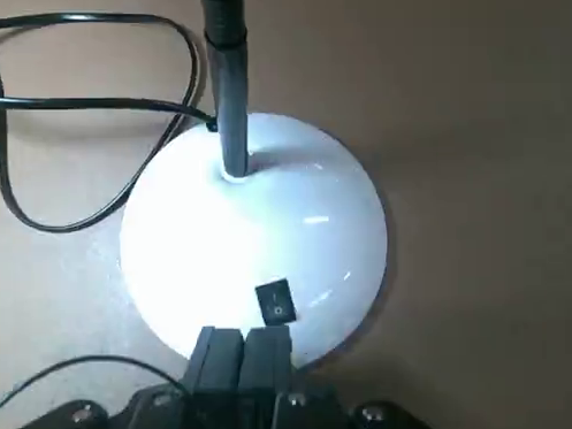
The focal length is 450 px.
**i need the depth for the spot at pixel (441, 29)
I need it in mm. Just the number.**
279

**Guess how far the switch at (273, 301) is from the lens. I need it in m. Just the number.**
0.20

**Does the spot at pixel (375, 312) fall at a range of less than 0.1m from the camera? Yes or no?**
No.

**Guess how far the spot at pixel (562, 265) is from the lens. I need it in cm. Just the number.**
25

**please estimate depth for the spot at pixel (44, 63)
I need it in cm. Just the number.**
26

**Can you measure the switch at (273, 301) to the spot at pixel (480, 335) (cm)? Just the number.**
12

